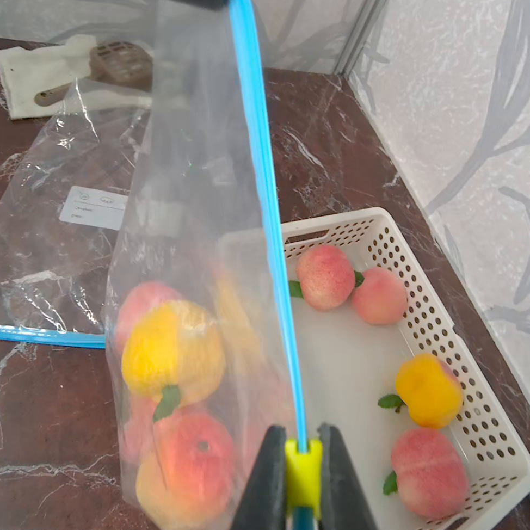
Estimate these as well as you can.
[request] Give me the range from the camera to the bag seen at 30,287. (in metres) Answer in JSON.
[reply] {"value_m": 0.389}
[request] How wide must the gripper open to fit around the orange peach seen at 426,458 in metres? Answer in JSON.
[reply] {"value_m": 0.070}
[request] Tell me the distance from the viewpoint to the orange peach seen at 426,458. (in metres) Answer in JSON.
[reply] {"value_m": 0.375}
